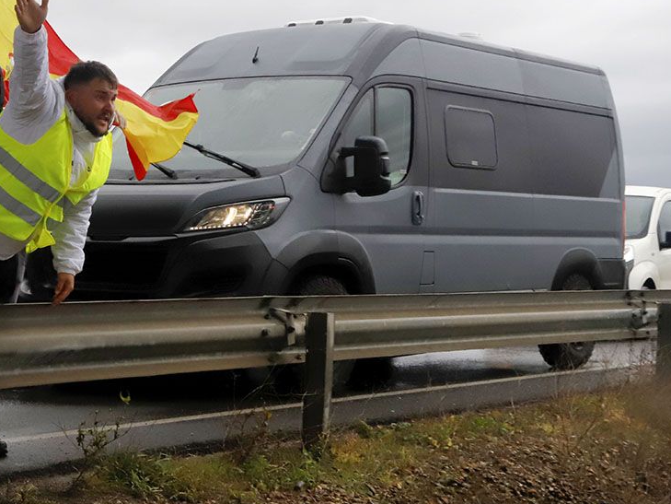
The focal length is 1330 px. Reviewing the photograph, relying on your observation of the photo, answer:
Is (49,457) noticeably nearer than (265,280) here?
Yes

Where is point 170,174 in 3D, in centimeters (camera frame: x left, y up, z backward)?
(111, 52, -894)

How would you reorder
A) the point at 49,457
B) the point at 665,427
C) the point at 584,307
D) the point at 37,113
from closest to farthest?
the point at 37,113 → the point at 49,457 → the point at 665,427 → the point at 584,307

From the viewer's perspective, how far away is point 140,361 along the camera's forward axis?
595cm

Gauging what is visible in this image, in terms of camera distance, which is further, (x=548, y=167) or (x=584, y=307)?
(x=548, y=167)

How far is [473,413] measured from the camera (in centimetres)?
797

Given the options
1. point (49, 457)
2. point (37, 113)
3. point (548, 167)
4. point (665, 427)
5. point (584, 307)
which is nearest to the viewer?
point (37, 113)

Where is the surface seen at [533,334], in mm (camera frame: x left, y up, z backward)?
(-1338, -559, -9002)

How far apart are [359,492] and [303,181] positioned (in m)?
3.27

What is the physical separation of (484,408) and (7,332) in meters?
3.70

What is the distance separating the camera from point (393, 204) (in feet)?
31.7

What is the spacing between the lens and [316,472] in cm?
610

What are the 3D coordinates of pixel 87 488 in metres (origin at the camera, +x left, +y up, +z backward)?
(1.00, -0.95, -5.40)

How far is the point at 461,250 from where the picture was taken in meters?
10.4

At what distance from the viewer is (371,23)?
33.7ft

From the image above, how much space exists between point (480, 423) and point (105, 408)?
225 centimetres

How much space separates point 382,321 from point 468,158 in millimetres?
3459

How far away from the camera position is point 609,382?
907 cm

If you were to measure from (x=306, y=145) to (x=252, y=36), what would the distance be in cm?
200

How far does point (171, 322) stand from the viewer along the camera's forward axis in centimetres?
610

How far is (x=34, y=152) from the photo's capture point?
208 inches

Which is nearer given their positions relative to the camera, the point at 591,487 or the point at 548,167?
the point at 591,487

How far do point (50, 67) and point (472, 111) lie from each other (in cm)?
484
